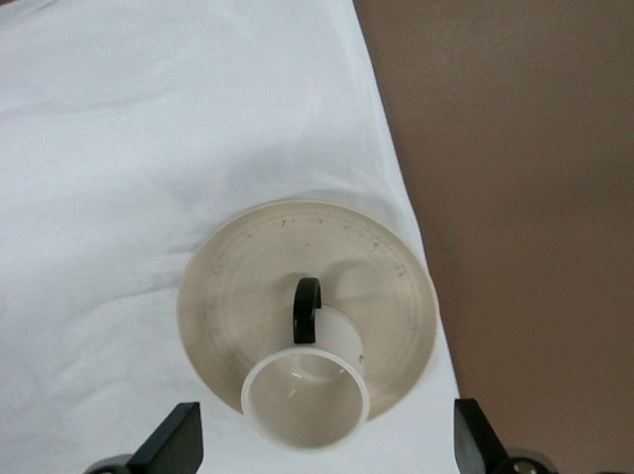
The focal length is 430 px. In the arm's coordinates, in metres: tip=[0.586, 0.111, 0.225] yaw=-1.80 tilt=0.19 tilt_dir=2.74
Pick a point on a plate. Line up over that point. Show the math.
Plate: pixel (232, 283)
Where the gripper would land: (349, 247)
Offset right in the image ≈ -0.104 m
Offset up in the image ≈ -0.031 m
Image right, in the arm's axes = (cos(yaw), sin(yaw)) = (cos(-1.80), sin(-1.80)) = (-0.227, -0.974)
Image up, in the arm's axes = (-sin(yaw), cos(yaw)) = (0.974, -0.227)
Move = offset right × image right + offset up × image up = -0.104 × (-0.227, -0.974) + (-0.031) × (0.974, -0.227) = (-0.007, 0.108) m
Goal = tip + move = (0.586, 0.111) + (-0.007, 0.108) = (0.579, 0.219) m
Distance to move = √((-0.007)² + 0.108²) = 0.108 m
Already lined up (within 0.02 m)? 0.108 ≥ 0.02, so no
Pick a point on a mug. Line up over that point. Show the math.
Mug: pixel (308, 400)
Where the gripper would land: (349, 247)
Offset right in the image ≈ -0.040 m
Offset up in the image ≈ -0.138 m
Image right, in the arm's axes = (cos(yaw), sin(yaw)) = (cos(-1.80), sin(-1.80)) = (-0.227, -0.974)
Image up, in the arm's axes = (-sin(yaw), cos(yaw)) = (0.974, -0.227)
Move = offset right × image right + offset up × image up = -0.040 × (-0.227, -0.974) + (-0.138) × (0.974, -0.227) = (-0.125, 0.070) m
Goal = tip + move = (0.586, 0.111) + (-0.125, 0.070) = (0.461, 0.181) m
Distance to move = √((-0.125)² + 0.070²) = 0.143 m
Already lined up (within 0.02 m)? 0.143 ≥ 0.02, so no
